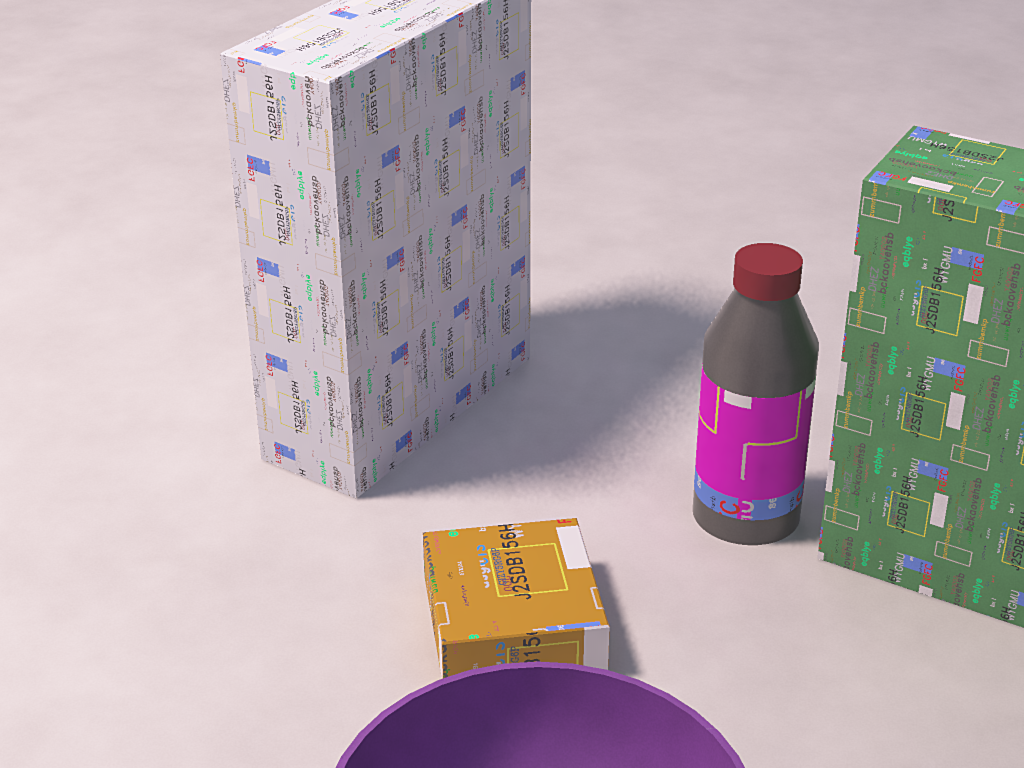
Q1. Give the depth of the box located at (380, 223) relative to the camera.
A1. 78.4 cm

Q2. I'd like to know which is nearer the camera: point (585, 600) or point (622, 307).
A2. point (585, 600)

Q3. ok so the bottle located at (756, 402) and point (447, 395), which one is further away from the camera in this shot
A3. point (447, 395)

Q4. Which lies at the greater depth: point (720, 367) or point (83, 184)?
A4. point (83, 184)

Q5. distance from camera to point (281, 327)?
A5. 81.1 cm

Q6. Tell me the distance from the viewpoint to point (94, 553).
A6. 80.4 cm

